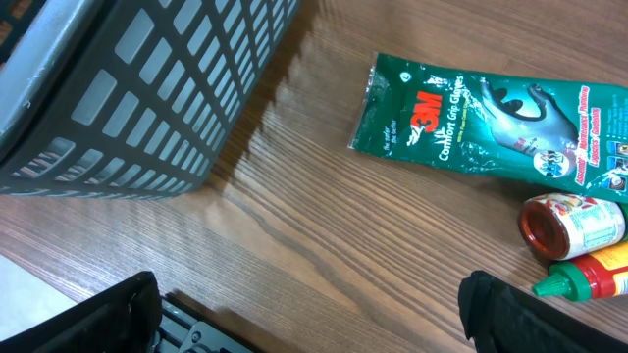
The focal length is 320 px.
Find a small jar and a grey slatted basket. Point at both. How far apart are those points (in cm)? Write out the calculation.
Small jar: at (572, 225), depth ≈ 29.8 cm
Grey slatted basket: at (116, 130), depth ≈ 17.8 cm
Gap across the image ≈ 36.3 cm
Depth gap = 29.8 - 17.8 = 12.0 cm
Distance = sqrt(gap across the image^2 + depth gap^2) = sqrt(36.3^2 + 12.0^2) = 38.2 cm
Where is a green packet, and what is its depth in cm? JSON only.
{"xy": [535, 130], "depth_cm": 34.1}
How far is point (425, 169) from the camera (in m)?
0.38
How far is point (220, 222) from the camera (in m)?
0.38
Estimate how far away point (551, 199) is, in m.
0.32
